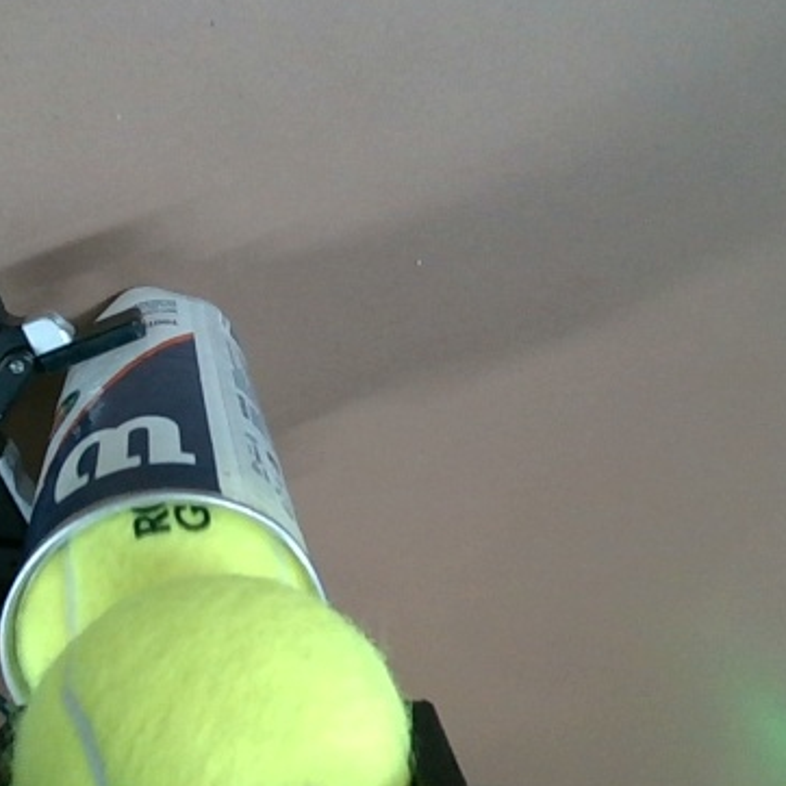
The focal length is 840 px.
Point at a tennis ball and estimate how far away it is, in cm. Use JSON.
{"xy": [213, 778], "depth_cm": 11.2}
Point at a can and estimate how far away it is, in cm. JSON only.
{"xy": [159, 420], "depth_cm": 23.6}
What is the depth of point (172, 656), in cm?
12.3
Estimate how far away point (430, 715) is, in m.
0.147
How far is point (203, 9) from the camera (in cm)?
32.4
